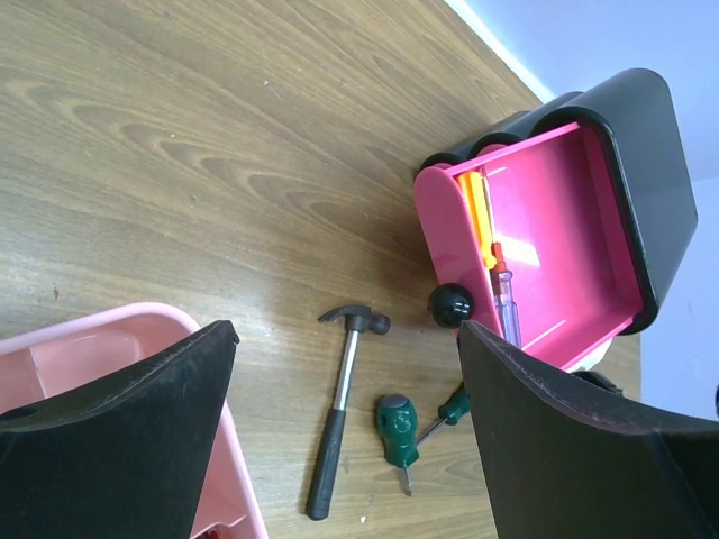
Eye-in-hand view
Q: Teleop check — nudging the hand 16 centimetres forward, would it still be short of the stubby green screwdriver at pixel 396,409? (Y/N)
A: N
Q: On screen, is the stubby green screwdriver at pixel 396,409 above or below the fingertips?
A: In the camera image, the stubby green screwdriver at pixel 396,409 is below the fingertips.
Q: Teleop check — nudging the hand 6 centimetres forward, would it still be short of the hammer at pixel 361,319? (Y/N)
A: Y
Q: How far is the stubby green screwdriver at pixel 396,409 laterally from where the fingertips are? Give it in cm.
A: From here, 3.4 centimetres to the right.
